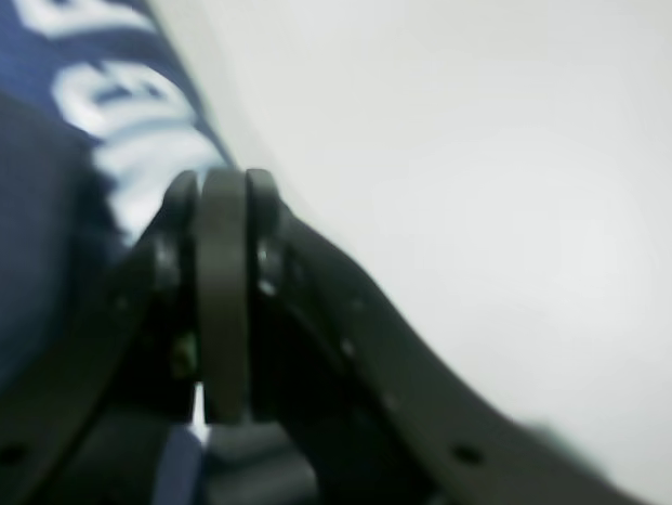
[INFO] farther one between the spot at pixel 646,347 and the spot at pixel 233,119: the spot at pixel 233,119
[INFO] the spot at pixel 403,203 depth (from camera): 162 mm
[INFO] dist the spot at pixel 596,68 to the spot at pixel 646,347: 68 mm
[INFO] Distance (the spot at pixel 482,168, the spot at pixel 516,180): 9 mm
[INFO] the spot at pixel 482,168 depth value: 158 mm
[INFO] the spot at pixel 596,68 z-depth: 153 mm
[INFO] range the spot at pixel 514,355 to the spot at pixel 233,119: 106 mm
